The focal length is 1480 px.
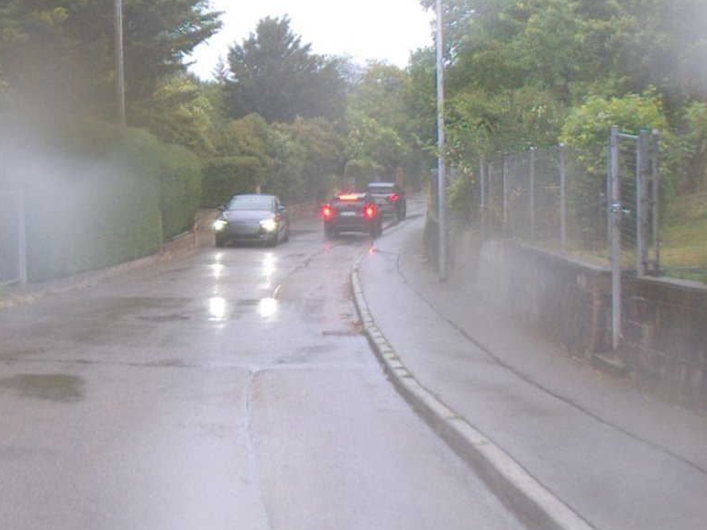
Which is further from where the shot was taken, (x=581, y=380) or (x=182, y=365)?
(x=182, y=365)

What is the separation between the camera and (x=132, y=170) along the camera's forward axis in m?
30.9

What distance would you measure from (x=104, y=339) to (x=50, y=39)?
25.0 meters

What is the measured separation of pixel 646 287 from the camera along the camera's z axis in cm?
1175

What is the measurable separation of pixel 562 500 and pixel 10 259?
17349 millimetres

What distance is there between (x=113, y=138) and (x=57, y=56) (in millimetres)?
16996

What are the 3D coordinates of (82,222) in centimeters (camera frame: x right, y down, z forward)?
(-480, -72, 2596)

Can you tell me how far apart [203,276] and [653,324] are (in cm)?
1586

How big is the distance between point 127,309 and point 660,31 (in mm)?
8072

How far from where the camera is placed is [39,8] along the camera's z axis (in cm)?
3743

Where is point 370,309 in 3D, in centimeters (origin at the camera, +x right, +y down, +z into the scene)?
(20, 52, 1866)

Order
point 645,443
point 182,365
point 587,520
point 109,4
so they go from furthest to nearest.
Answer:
point 109,4
point 182,365
point 645,443
point 587,520

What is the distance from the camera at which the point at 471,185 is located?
80.5ft

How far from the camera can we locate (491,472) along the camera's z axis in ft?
28.2

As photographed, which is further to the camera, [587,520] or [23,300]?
[23,300]

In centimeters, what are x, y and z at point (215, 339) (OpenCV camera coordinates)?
(-148, 75, 1568)

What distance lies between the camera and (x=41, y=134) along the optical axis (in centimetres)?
2326

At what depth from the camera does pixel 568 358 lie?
13394 millimetres

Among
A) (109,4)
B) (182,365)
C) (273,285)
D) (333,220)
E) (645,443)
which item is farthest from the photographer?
(333,220)

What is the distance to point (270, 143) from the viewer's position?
2251 inches

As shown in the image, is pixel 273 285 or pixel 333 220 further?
pixel 333 220

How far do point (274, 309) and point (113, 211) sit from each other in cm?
1043

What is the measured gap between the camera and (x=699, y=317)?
10526 millimetres
